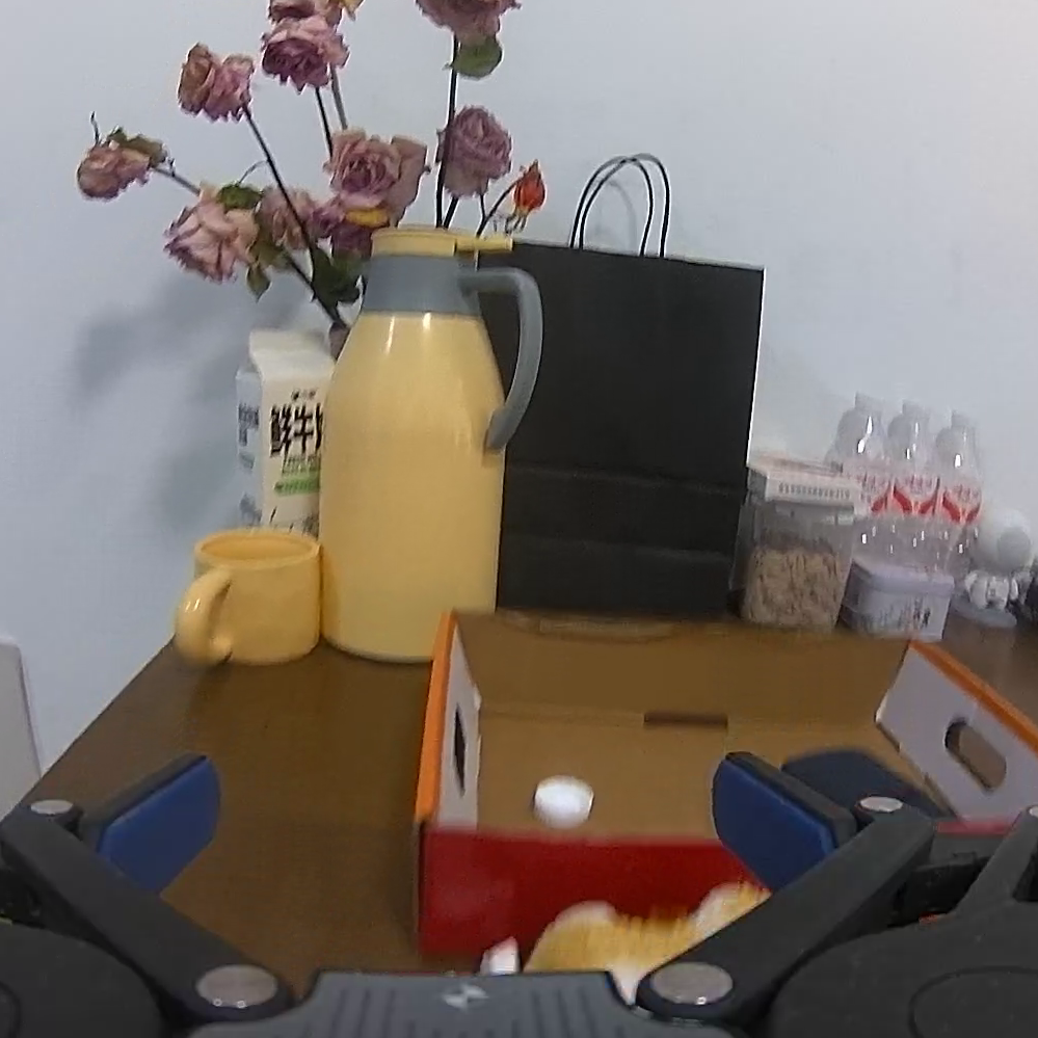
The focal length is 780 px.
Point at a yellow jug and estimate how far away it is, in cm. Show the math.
Location: (416, 468)
Endpoints: (381, 661), (458, 235)
Size in the image = sqrt((458 - 381)^2 + (661 - 235)^2) = 433 px
Physical size ≈ 31.3 cm
Distance from the camera = focal length * physical size / size in the image = 780 * 31.3 / 433 = 56.4 cm
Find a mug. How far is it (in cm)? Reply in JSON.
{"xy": [249, 597], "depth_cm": 52.9}
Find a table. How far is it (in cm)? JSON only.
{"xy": [286, 738], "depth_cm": 45.2}
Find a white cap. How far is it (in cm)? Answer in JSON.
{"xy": [563, 800], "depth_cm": 38.6}
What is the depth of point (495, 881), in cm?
26.5
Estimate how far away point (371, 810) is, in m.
0.387
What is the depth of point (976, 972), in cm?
5.2
